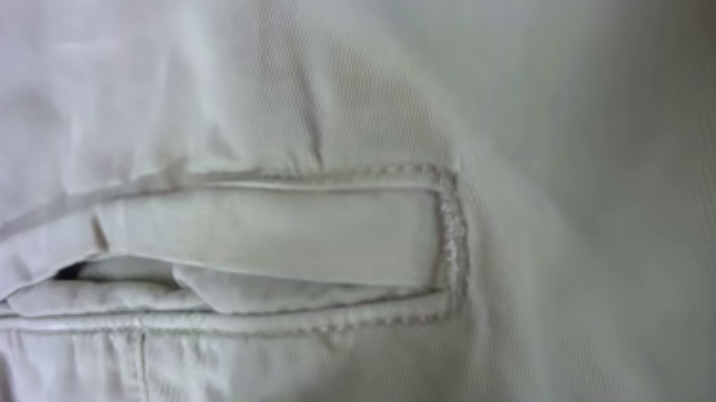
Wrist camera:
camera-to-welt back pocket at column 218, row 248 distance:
12.2 cm.
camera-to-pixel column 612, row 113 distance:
8.2 cm.
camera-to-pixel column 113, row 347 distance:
14.1 cm.
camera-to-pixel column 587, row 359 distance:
8.3 cm.
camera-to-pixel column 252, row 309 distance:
11.7 cm.
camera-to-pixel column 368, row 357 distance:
10.2 cm.
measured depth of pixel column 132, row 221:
13.7 cm.
